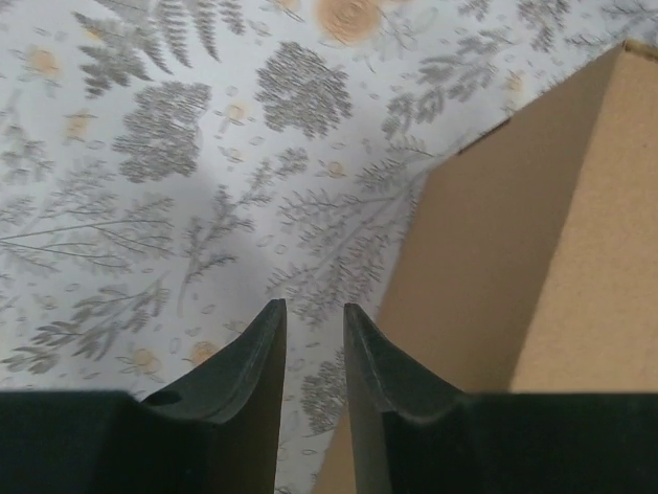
**Depth of point (x=597, y=350) from the viewer? Tell me briefly.**
Close to 11.0 cm.

**Verify: point (x=577, y=99) has smaller depth from the camera than point (x=569, y=24). Answer yes or no.**
yes

**For this image, determine the depth of point (x=255, y=468). Tell me briefly.**
About 8.1 cm from the camera.

**Say how far point (x=20, y=69) is from point (x=255, y=468). Tell me briefly.**
They're about 30.1 cm apart.

**Depth estimate for point (x=363, y=324), please. Tell me briefly.**
Approximately 11.8 cm.

**Let me know the depth of point (x=394, y=399). Tell me briefly.**
That's 7.1 cm.

**what depth is point (x=20, y=69) at
Tell me briefly.**
Its depth is about 27.3 cm.

